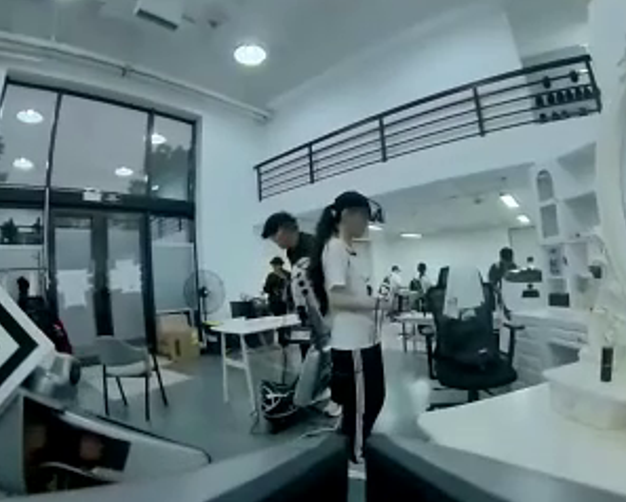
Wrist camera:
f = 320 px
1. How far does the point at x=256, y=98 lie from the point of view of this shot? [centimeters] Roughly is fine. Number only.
624
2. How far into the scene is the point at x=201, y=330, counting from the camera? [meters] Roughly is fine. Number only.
5.06
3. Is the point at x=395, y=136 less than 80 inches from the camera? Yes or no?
no
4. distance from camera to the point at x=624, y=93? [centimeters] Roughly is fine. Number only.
46
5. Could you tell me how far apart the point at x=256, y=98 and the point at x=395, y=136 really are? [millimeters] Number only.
3235
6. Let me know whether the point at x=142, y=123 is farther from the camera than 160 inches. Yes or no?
yes
